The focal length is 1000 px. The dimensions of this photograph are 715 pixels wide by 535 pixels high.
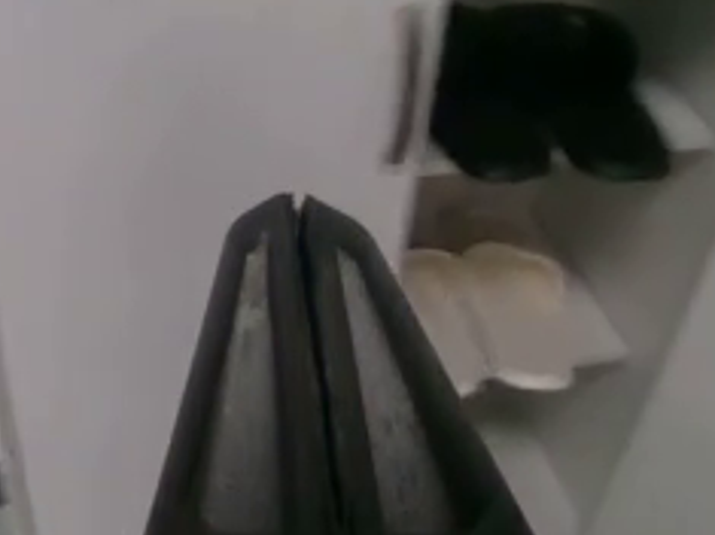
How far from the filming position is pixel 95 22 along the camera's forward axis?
44.5 cm

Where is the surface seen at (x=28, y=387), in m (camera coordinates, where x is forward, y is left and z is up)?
(0.576, 0.196, -0.072)

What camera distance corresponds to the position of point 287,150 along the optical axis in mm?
529

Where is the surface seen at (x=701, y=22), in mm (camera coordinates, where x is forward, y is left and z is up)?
(735, -234, 170)

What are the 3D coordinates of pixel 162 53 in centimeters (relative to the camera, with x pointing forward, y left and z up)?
(46.7, 9.3, 10.2)

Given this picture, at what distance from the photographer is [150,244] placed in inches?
21.18

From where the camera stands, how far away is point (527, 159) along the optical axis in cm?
66.5

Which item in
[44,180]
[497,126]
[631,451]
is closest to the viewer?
[44,180]

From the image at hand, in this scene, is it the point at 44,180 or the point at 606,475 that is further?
the point at 606,475

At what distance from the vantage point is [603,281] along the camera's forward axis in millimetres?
900

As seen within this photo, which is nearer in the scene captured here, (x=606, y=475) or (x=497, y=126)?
(x=497, y=126)

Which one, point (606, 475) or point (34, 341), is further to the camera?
point (606, 475)

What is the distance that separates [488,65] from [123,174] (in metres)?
0.329

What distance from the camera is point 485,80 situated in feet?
2.370

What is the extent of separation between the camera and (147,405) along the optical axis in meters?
0.621

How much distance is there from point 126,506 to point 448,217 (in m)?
0.427

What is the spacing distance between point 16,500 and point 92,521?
71 mm

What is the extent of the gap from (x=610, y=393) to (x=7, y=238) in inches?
22.67

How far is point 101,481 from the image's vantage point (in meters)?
0.656

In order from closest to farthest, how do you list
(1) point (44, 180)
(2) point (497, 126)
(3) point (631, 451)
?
(1) point (44, 180) → (2) point (497, 126) → (3) point (631, 451)

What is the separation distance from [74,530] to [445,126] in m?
0.377

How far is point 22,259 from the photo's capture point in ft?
1.692

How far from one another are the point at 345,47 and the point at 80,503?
14.35 inches
